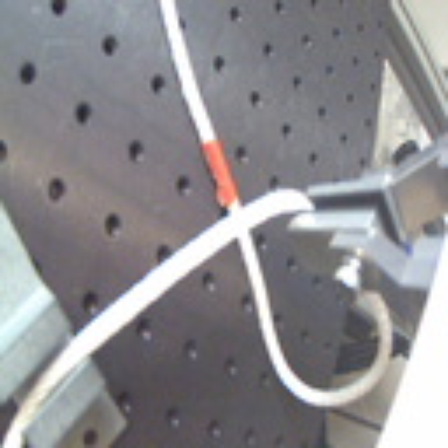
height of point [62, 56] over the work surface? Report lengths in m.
0.000
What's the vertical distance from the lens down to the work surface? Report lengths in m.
0.138
